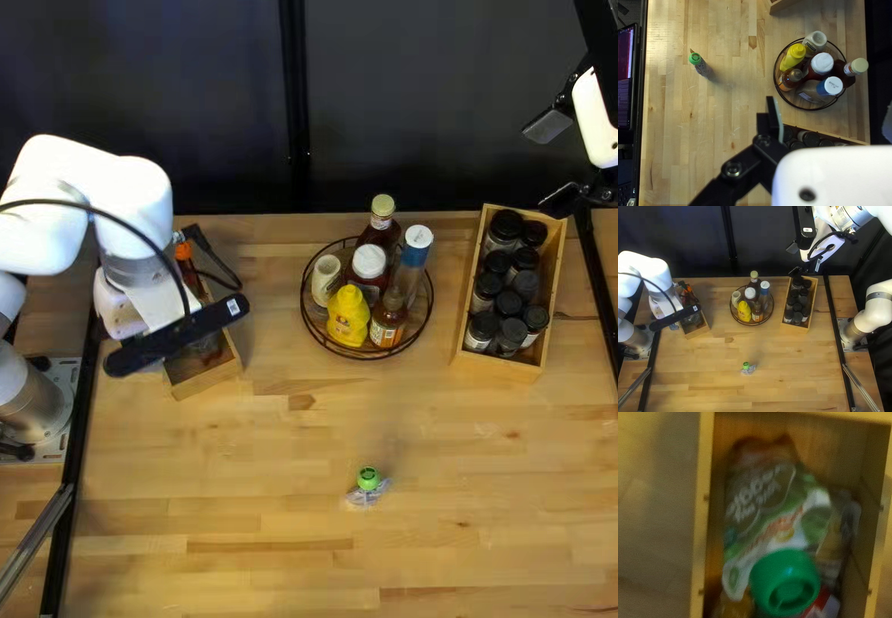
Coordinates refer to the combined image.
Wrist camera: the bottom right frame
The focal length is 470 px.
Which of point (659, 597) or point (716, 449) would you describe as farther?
point (659, 597)

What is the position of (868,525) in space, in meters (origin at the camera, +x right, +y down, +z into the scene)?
(0.082, 0.008, 0.331)

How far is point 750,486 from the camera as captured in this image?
0.947 ft

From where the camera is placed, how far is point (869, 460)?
1.115 ft

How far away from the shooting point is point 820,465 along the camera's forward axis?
0.359 m

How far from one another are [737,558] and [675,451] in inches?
5.34

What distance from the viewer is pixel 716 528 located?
359mm

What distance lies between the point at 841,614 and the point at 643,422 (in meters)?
0.211

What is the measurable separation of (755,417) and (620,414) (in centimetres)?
9.1

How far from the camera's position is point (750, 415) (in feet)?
1.119

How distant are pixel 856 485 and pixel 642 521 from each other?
0.553 ft

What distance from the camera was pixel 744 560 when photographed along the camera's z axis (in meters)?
0.245

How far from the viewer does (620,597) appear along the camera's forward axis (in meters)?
0.416

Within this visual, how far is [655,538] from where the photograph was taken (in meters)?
0.392

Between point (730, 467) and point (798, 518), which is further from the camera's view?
point (730, 467)

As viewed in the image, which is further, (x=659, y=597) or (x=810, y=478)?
(x=659, y=597)

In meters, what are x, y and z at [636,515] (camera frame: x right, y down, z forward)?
(-0.087, 0.001, 0.383)
